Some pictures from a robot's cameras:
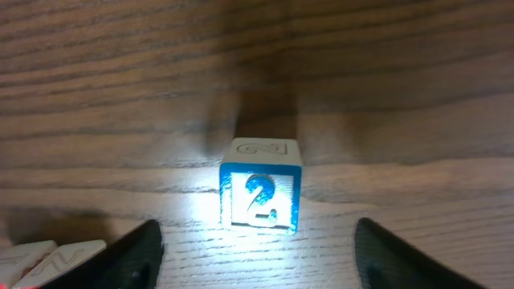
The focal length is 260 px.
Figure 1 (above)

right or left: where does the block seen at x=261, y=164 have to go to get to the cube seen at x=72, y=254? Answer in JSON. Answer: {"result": "left"}
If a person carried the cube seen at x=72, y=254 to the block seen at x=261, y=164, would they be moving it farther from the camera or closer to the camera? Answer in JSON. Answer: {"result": "closer"}
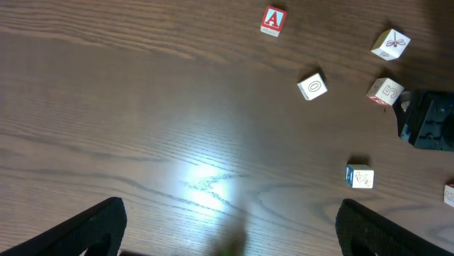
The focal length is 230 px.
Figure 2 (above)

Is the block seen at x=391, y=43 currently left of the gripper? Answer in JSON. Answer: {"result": false}
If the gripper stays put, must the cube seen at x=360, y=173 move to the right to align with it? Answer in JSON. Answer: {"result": false}
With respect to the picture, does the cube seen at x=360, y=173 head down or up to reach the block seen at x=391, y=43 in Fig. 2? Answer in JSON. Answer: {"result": "up"}
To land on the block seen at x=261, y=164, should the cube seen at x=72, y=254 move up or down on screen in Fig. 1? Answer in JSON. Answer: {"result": "up"}
